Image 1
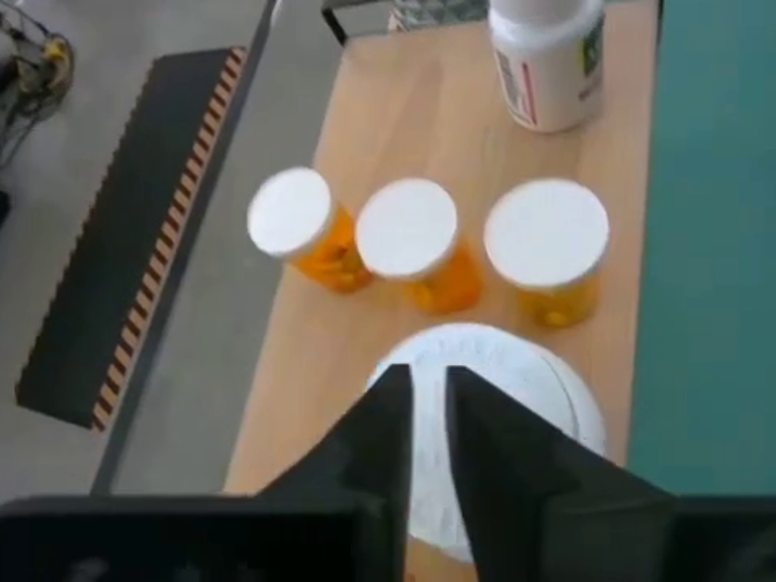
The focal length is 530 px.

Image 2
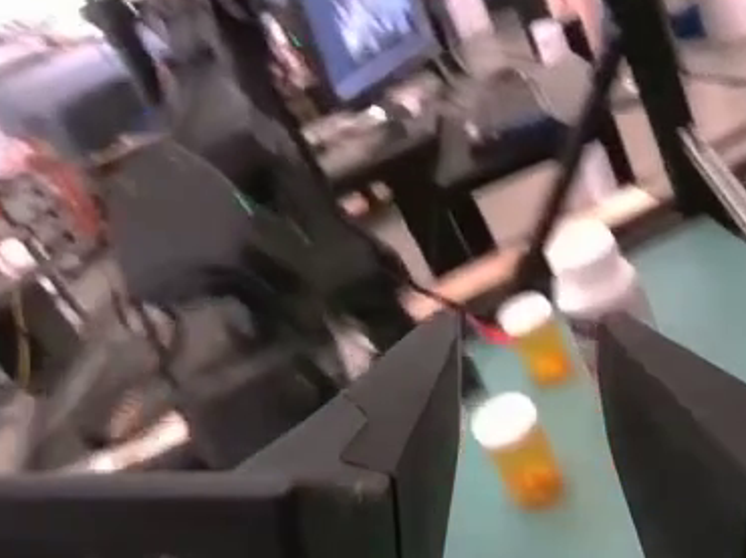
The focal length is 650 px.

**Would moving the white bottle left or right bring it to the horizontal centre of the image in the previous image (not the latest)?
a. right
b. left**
b

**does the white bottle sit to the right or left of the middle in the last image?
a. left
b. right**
b

